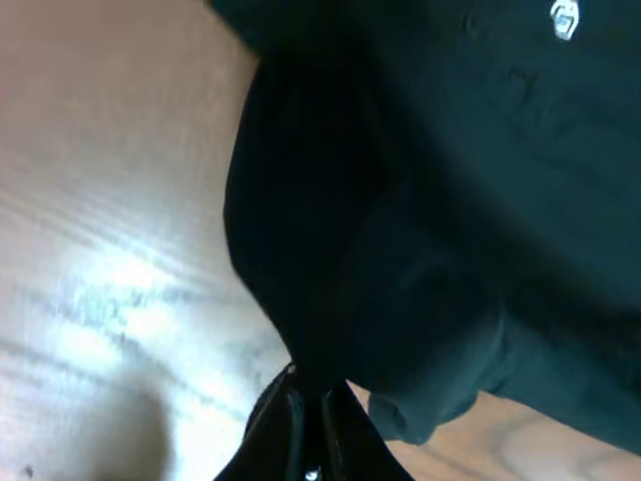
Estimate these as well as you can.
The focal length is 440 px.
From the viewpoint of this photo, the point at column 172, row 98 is 0.236 meters away.
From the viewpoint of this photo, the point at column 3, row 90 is 0.217 meters away.
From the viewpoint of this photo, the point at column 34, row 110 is 0.222 meters away.
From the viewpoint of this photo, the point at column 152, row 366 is 0.262 meters away.
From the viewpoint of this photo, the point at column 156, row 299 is 0.255 meters away.
